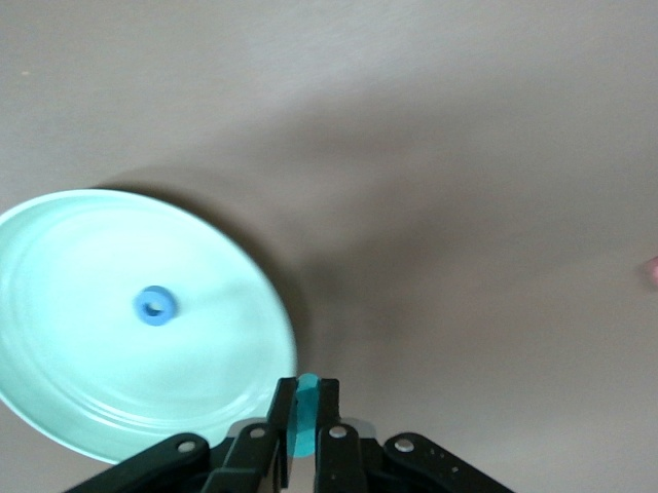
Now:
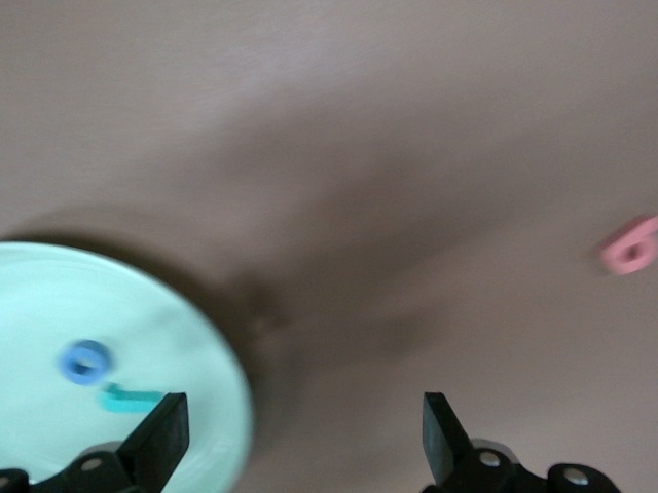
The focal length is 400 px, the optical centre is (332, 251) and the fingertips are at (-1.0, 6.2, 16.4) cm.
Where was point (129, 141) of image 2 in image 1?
[219, 111]
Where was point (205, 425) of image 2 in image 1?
[254, 375]
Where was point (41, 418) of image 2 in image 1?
[114, 351]
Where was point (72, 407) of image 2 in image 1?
[141, 344]
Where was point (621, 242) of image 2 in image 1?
out of view
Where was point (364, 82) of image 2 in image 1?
[441, 79]
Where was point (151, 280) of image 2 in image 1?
[230, 242]
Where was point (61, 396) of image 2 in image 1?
[131, 333]
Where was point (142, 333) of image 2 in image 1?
[211, 287]
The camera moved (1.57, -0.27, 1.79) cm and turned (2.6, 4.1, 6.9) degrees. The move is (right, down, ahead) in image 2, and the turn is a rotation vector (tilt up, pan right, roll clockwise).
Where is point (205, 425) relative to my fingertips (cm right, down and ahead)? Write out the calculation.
In image 1: (254, 375)
Lens distortion: small
Corrected for the turn = (254, 375) rotated by (-2.6, -4.1, -6.9) degrees = (240, 408)
Parallax in x = 240 - 205 = 35 px
Pixels from centre = 240 - 332 = -92 px
Depth = (focal length * move right - pixels from centre * move ahead) / parallax = (400 * 1.57 - (-92) * 1.79) / 35 = (628 - (-164.68)) / 35 = 792.68 / 35 = 22.6 cm
Right of the camera ~ -7.3 cm
Down from the camera ~ 10.0 cm
From the fingertips = (right, down, depth) - fingertips = (-7.3, 10.0, 22.6) - (-1.0, 6.2, 16.4) = (-6.3, 3.8, 6.2) cm
Between the fingers? no
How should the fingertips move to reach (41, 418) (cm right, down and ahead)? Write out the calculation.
In image 1: (114, 351)
Lens distortion: small
Corrected for the turn = (114, 351) rotated by (-2.6, -4.1, -6.9) degrees = (88, 404)
Parallax in x = 88 - 41 = 47 px
Pixels from centre = 88 - 332 = -244 px
Depth = (focal length * move right - pixels from centre * move ahead) / parallax = (400 * 1.57 - (-244) * 1.79) / 47 = (628 - (-436.76)) / 47 = 1064.76 / 47 = 22.7 cm
Right of the camera ~ -16.7 cm
Down from the camera ~ 9.6 cm
From the fingertips = (right, down, depth) - fingertips = (-16.7, 9.6, 22.7) - (-1.0, 6.2, 16.4) = (-15.7, 3.4, 6.3) cm
Between the fingers? no
